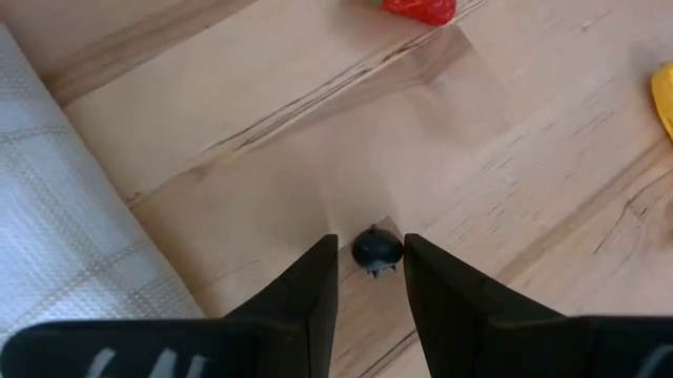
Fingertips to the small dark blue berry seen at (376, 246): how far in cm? 0.3 cm.
